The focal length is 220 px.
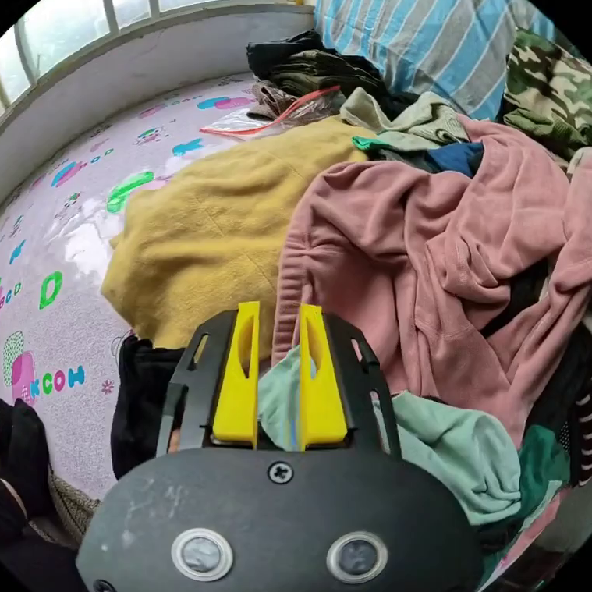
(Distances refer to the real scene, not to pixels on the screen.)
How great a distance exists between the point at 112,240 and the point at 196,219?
0.352 meters

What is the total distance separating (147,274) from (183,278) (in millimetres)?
85

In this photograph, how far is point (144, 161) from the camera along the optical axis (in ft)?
2.468

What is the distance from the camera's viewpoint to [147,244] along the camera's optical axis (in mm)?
418

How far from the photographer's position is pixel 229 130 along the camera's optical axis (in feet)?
2.728

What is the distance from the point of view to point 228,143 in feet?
2.579

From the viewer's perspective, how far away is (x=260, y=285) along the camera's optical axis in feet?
1.427

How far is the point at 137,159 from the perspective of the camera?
0.765m

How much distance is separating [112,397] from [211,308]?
0.355 meters

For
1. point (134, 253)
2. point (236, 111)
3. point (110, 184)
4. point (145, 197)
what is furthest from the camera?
point (236, 111)

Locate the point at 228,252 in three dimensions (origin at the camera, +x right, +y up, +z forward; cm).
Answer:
(-14.6, 9.6, 46.3)

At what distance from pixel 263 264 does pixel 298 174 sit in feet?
0.918

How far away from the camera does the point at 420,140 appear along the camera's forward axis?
1.929 feet

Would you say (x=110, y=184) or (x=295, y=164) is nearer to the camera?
(x=295, y=164)

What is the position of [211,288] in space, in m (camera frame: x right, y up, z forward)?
(-0.169, 0.015, 0.423)

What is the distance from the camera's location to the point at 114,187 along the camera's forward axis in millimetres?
685

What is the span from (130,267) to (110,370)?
0.875 ft

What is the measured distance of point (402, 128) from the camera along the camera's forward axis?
686mm

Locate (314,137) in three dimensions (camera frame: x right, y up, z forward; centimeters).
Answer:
(6.7, 51.5, 61.7)

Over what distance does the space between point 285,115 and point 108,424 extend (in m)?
1.249

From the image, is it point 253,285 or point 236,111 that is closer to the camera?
point 253,285

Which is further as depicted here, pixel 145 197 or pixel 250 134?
pixel 250 134

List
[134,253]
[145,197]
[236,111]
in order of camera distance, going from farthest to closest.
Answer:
[236,111]
[145,197]
[134,253]
